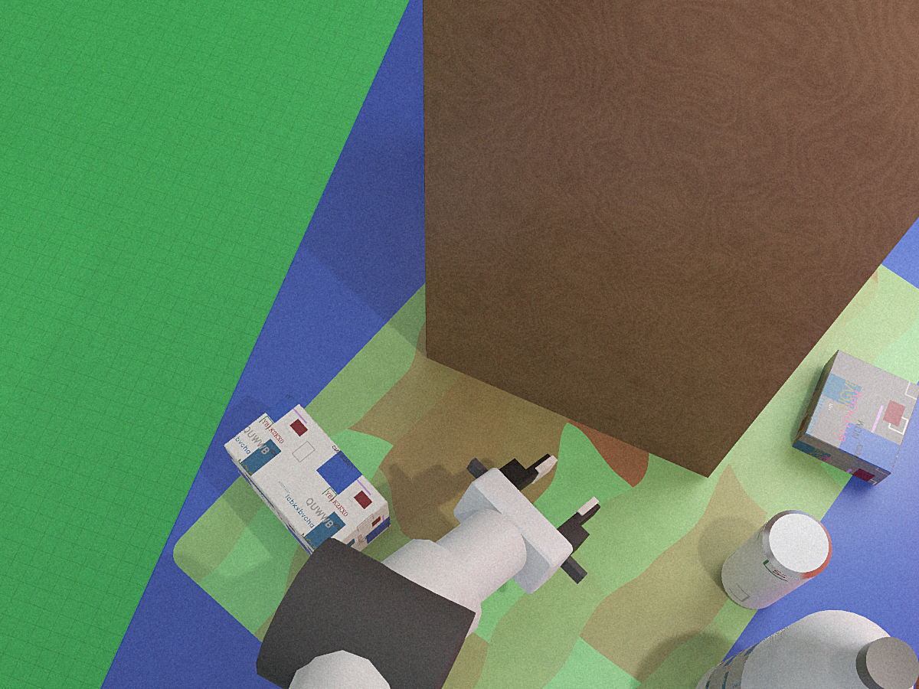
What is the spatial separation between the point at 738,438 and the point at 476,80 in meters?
0.407

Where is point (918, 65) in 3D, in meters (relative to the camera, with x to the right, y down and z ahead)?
(0.200, -0.122, 0.466)

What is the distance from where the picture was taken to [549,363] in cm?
90.0

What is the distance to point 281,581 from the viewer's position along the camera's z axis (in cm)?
91.9

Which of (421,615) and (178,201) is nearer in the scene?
(421,615)

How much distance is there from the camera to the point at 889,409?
957mm

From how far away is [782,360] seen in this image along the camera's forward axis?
73.2cm

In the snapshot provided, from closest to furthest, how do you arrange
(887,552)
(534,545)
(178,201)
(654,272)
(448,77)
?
(448,77)
(654,272)
(534,545)
(887,552)
(178,201)

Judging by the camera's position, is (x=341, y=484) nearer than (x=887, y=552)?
Yes

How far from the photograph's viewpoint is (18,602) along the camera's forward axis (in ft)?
5.540

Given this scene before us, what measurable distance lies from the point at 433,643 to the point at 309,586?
84 mm

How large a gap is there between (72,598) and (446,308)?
109.1 cm

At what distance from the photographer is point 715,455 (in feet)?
3.009

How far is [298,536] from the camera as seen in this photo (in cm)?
89.0

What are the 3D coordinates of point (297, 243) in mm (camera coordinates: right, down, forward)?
(-298, -187, 1965)

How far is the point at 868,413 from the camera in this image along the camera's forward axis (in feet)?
3.133

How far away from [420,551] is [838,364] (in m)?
0.470
